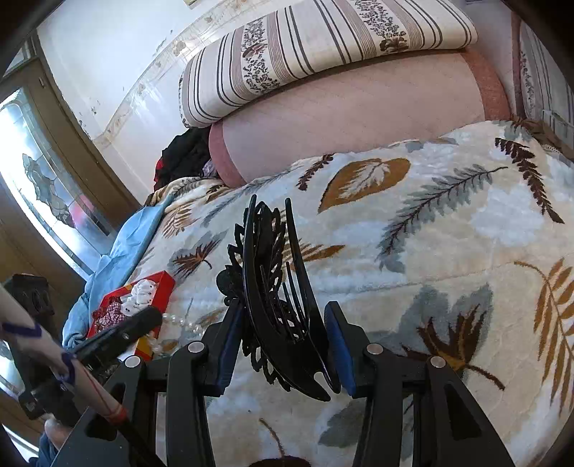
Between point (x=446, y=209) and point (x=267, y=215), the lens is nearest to point (x=267, y=215).
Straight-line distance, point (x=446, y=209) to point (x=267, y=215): 0.210 meters.
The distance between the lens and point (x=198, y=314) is 0.271 meters.
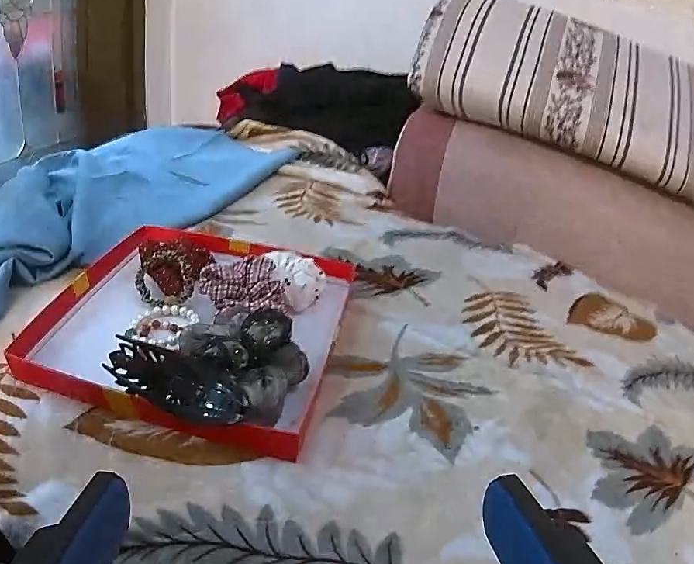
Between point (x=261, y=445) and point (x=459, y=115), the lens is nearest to point (x=261, y=445).
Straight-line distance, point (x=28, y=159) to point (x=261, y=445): 1.124 meters.
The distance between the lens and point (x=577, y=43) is 0.686 meters.
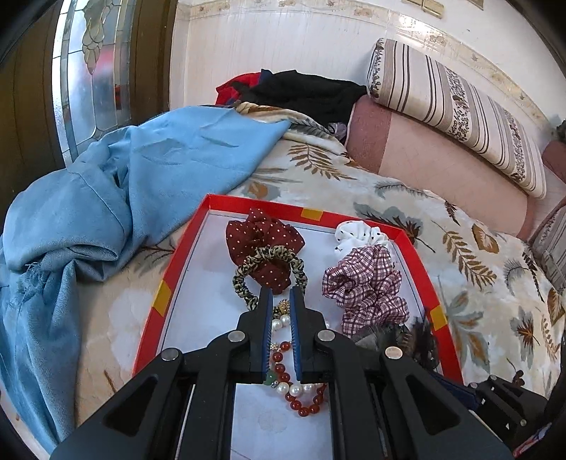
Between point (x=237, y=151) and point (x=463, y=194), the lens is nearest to point (x=237, y=151).
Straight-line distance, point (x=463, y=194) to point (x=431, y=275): 0.425 meters.
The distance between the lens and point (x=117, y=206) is 0.187 meters.
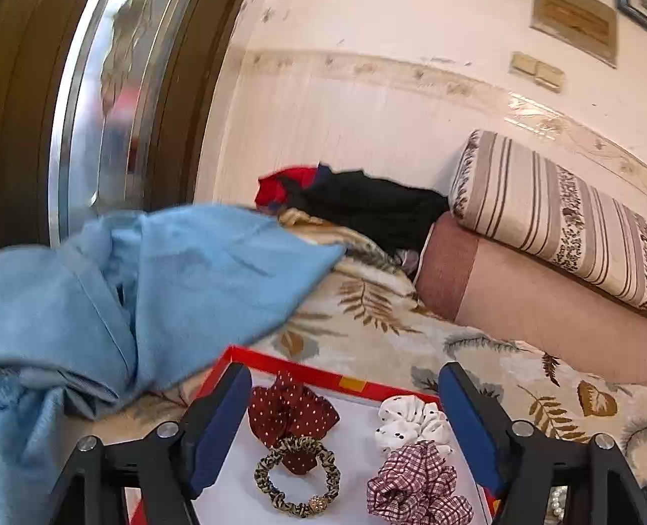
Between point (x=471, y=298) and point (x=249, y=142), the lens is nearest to point (x=471, y=298).
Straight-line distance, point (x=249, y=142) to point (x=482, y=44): 0.856 meters.
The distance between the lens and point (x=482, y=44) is 0.664 meters.
